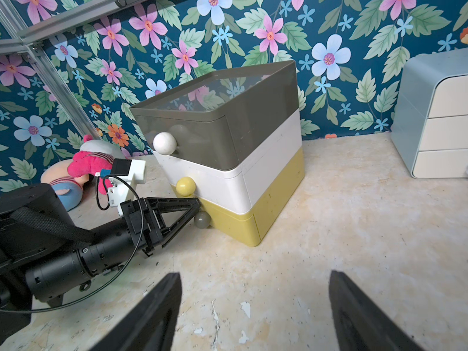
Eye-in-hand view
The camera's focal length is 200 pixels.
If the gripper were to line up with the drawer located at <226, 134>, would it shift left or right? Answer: Left
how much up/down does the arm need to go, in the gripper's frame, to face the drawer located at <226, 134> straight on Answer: Up: 2.5 cm
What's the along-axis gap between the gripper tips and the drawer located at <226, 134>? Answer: Around 14.7 cm
